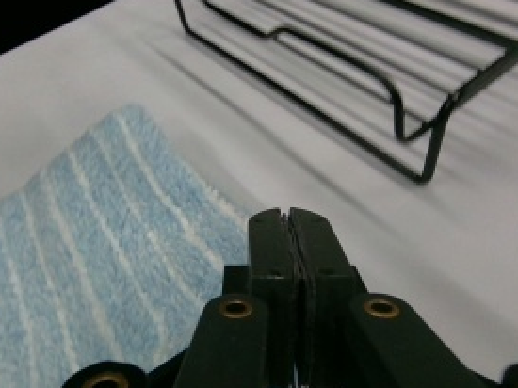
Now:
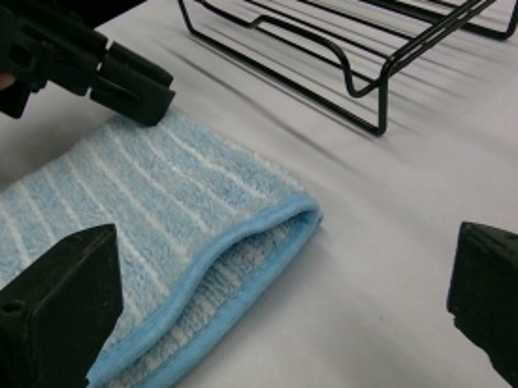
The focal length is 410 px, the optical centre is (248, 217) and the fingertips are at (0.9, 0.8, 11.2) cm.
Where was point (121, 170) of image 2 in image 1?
[81, 230]
